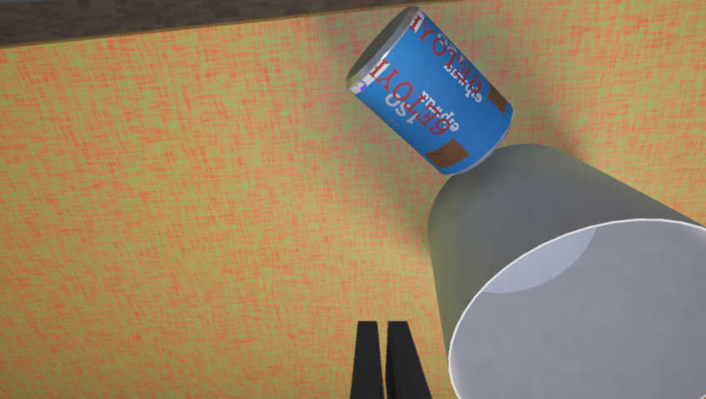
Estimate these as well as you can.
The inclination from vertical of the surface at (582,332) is 5°.
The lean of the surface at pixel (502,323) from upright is 5°.
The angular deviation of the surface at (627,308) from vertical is 5°.
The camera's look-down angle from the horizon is 63°.
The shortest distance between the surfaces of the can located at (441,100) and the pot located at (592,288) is 2 cm.
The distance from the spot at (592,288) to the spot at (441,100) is 25 cm.
